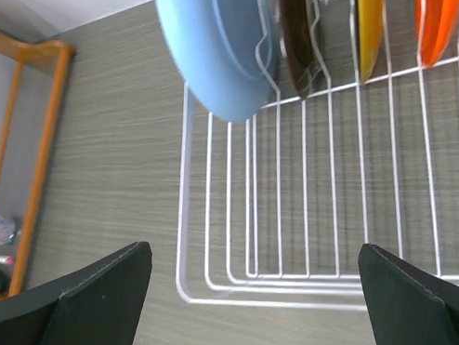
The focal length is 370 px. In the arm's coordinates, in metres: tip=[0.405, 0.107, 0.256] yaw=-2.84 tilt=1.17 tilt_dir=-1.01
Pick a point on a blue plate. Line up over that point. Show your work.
Blue plate: at (209, 19)
Going straight down, the gripper lands at: (384, 270)
Error right in the image ≈ -0.083 m
Error up in the image ≈ 0.190 m
Image right, in the arm's axes = (cos(yaw), sin(yaw)) = (cos(-2.84), sin(-2.84)) = (-0.955, -0.297)
Image up, in the arm's axes = (-sin(yaw), cos(yaw)) = (0.297, -0.955)
Move = error right · image right + error up · image up = -0.083 · (-0.955, -0.297) + 0.190 · (0.297, -0.955) = (0.136, -0.157) m
New position = tip + move = (0.405, 0.107) + (0.136, -0.157) = (0.541, -0.050) m
Length of the move = √(0.136² + (-0.157)²) = 0.208 m
Lined up to begin with (within 0.02 m)? 0.208 ≥ 0.02, so no
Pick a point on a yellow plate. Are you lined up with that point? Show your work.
Yellow plate: at (374, 6)
Going straight down, the gripper lands at: (384, 270)
Error right in the image ≈ 0.033 m (as if seen from straight overhead; perspective puts the point's pixel left of the landing spot)
Error up in the image ≈ 0.188 m
Image right, in the arm's axes = (cos(yaw), sin(yaw)) = (cos(-2.84), sin(-2.84)) = (-0.955, -0.297)
Image up, in the arm's axes = (-sin(yaw), cos(yaw)) = (0.297, -0.955)
Move = error right · image right + error up · image up = 0.033 · (-0.955, -0.297) + 0.188 · (0.297, -0.955) = (0.024, -0.189) m
New position = tip + move = (0.405, 0.107) + (0.024, -0.189) = (0.429, -0.082) m
Length of the move = √(0.024² + (-0.189)²) = 0.191 m
Lined up (within 0.02 m)? 0.191 ≥ 0.02, so no
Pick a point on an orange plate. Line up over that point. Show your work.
Orange plate: at (442, 4)
Going straight down, the gripper lands at: (384, 270)
Error right in the image ≈ 0.076 m
Error up in the image ≈ 0.188 m
Image right, in the arm's axes = (cos(yaw), sin(yaw)) = (cos(-2.84), sin(-2.84)) = (-0.955, -0.297)
Image up, in the arm's axes = (-sin(yaw), cos(yaw)) = (0.297, -0.955)
Move = error right · image right + error up · image up = 0.076 · (-0.955, -0.297) + 0.188 · (0.297, -0.955) = (-0.017, -0.202) m
New position = tip + move = (0.405, 0.107) + (-0.017, -0.202) = (0.388, -0.095) m
Length of the move = √((-0.017)² + (-0.202)²) = 0.203 m
Lined up to begin with (within 0.02 m)? 0.203 ≥ 0.02, so no
